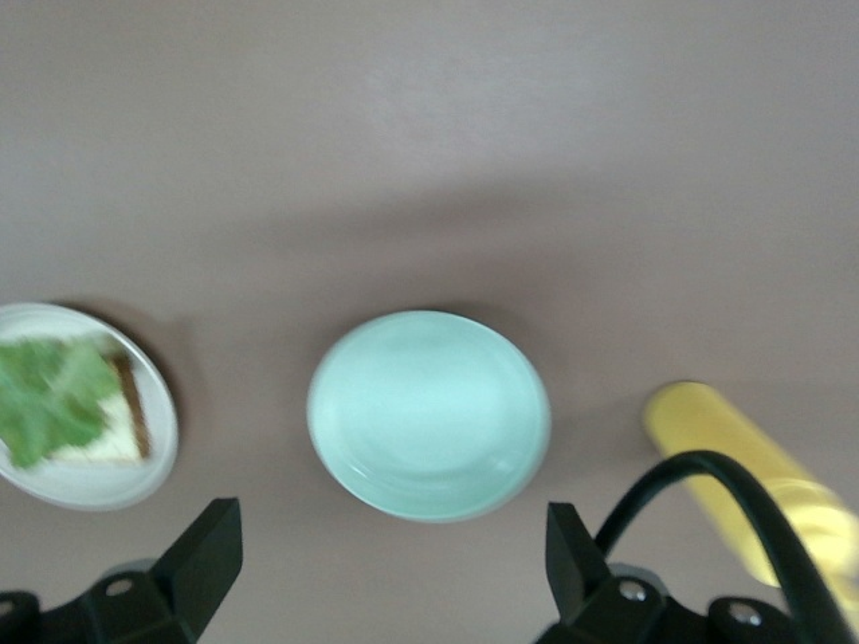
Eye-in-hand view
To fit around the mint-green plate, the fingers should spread 205 mm.
